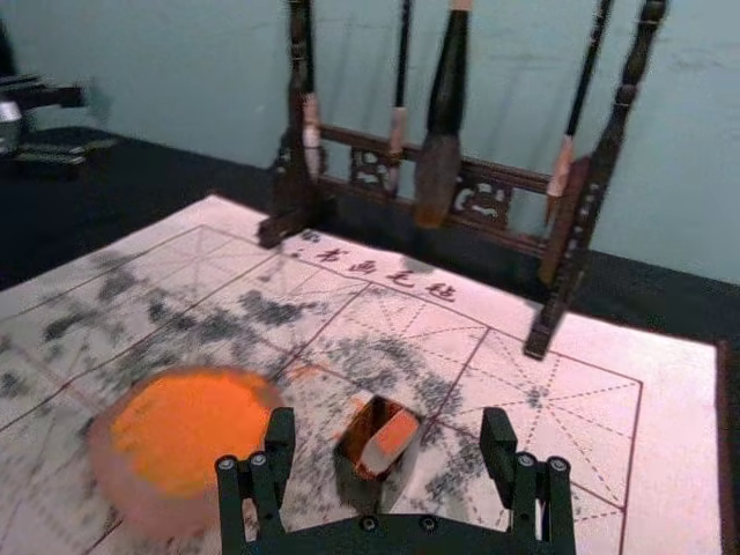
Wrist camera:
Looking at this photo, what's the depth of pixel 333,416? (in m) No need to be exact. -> 0.26 meters
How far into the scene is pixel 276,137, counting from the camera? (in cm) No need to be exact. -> 56 centimeters
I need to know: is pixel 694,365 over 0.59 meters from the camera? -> nope
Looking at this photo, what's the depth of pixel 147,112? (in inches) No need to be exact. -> 26 inches
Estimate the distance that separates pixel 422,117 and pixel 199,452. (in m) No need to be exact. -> 0.37 meters
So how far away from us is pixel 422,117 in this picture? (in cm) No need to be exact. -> 46 centimeters
